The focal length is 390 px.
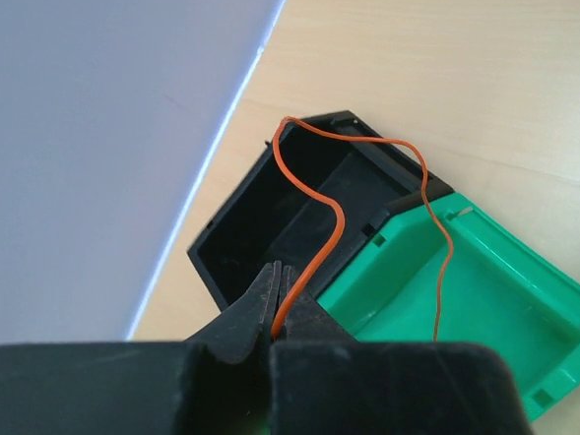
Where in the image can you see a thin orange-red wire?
(339, 222)

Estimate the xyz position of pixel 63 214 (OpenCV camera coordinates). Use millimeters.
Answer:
(-219, -3, 374)

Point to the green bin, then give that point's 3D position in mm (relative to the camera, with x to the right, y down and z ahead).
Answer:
(492, 302), at (137, 57, 254)

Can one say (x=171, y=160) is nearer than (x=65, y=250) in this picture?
No

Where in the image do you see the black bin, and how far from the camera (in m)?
[205, 255], 0.326 m

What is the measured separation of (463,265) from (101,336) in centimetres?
40.4

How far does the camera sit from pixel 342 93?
1.236ft

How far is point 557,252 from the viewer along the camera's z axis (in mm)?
244

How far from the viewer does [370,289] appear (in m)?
0.26

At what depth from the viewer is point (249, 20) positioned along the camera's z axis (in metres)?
0.45

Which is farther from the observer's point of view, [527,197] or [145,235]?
[145,235]

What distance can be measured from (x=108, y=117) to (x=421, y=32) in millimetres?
302

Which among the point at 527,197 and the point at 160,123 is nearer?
the point at 527,197

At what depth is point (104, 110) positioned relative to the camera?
370mm

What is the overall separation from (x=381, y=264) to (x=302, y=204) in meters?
0.13

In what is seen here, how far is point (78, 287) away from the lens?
0.41 metres

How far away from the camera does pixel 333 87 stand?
0.39 m

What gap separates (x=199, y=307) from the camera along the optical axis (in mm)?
413

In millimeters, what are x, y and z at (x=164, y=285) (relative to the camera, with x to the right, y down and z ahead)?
(-147, 81, 454)

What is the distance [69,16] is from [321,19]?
0.790ft
